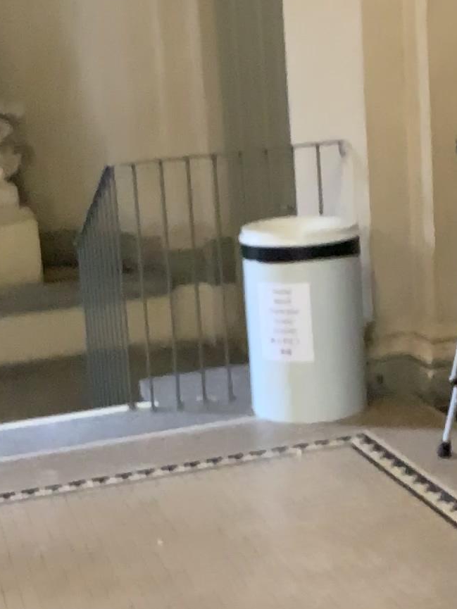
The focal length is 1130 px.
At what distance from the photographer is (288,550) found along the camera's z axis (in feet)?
10.5

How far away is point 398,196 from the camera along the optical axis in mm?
4349

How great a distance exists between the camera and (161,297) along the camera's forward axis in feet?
14.9

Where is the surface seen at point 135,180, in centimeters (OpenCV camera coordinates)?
(-37, -48, 440)

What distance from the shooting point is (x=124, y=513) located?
352 cm

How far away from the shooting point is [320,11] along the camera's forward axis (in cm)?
441

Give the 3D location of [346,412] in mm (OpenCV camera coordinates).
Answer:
(439, 405, 4257)

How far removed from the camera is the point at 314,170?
176 inches

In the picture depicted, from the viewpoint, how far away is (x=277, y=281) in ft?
13.6

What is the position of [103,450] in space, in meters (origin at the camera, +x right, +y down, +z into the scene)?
(-0.45, 0.52, 4.03)

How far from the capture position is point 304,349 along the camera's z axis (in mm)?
4174

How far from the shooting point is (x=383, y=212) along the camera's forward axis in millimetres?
4396
